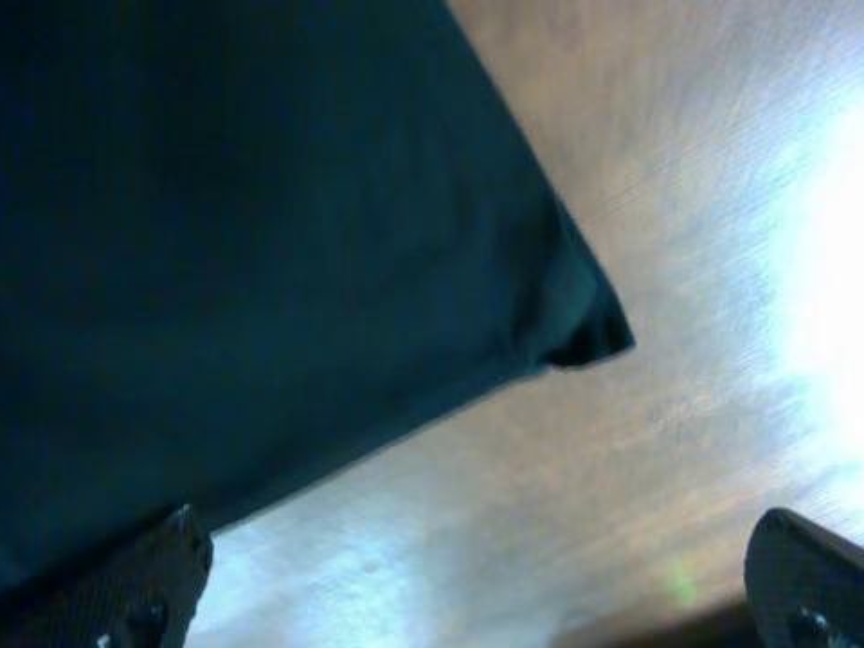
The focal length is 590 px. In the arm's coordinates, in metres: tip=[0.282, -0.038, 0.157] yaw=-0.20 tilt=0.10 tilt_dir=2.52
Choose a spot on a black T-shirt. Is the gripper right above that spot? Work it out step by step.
Black T-shirt: pixel (251, 258)
Going straight down, the gripper lands at: (511, 256)
Offset right in the image: about -0.116 m
Offset up in the image: about -0.005 m
Image right, in the arm's axes = (cos(yaw), sin(yaw)) = (cos(-0.20), sin(-0.20)) = (0.980, -0.199)
Image up, in the arm's axes = (-sin(yaw), cos(yaw)) = (0.199, 0.980)
Move = offset right * image right + offset up * image up = -0.116 * (0.980, -0.199) + (-0.005) * (0.199, 0.980) = (-0.115, 0.018) m
New position = tip + move = (0.282, -0.038) + (-0.115, 0.018) = (0.167, -0.020) m
Length of the move = sqrt((-0.115)^2 + 0.018^2) = 0.116 m
Lined up (within 0.02 m)? 0.116 >= 0.02, so no
